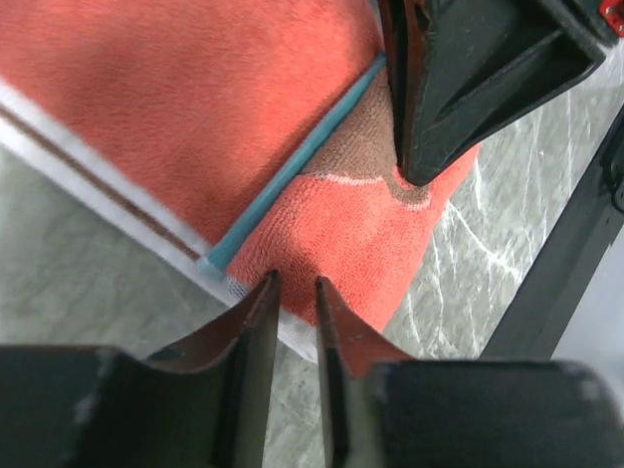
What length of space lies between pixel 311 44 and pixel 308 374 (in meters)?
0.155

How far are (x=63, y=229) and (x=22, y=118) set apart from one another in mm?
34

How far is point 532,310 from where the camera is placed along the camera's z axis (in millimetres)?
338

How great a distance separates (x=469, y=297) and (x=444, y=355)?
45mm

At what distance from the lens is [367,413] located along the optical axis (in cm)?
3.1

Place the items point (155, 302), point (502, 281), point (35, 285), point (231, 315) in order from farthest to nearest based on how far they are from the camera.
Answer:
point (502, 281)
point (155, 302)
point (35, 285)
point (231, 315)

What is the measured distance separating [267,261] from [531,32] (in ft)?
0.386

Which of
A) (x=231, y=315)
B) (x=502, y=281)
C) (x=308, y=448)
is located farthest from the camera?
(x=502, y=281)

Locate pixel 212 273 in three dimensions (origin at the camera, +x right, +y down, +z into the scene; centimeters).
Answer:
(-4.0, 1.6, 15.6)

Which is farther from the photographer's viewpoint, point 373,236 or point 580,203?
point 580,203

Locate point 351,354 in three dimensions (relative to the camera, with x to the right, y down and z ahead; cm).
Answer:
(0.8, 2.4, 7.6)

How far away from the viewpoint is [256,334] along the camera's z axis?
91mm

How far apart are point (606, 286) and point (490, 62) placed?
434mm

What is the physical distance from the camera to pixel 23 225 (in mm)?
118

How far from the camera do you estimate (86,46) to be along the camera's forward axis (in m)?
0.115

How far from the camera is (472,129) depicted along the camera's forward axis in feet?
0.507

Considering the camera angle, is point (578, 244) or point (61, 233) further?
point (578, 244)

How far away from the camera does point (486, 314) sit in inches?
11.66

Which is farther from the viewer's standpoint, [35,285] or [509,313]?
[509,313]

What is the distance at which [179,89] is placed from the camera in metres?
0.131

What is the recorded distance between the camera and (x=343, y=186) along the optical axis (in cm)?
15.3

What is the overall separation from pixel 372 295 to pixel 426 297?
9.4 centimetres

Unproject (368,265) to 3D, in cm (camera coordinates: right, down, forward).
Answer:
(2.4, 1.3, 16.5)
